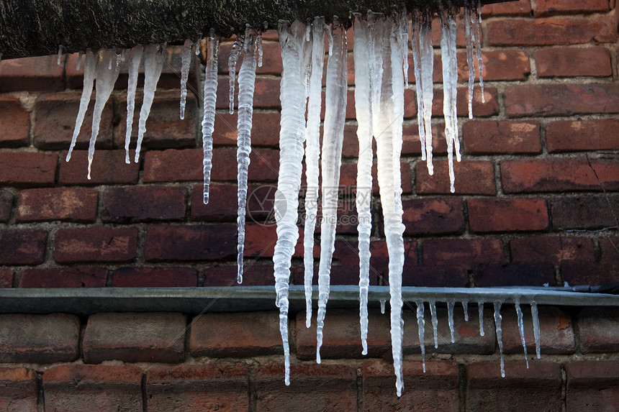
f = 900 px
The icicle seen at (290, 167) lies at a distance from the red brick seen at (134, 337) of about 0.51 m.
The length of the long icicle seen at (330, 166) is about 0.61 m.
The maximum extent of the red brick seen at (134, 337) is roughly 0.20 m.
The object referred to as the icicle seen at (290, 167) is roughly 0.63 m long.
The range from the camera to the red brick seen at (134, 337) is 1.81 m.
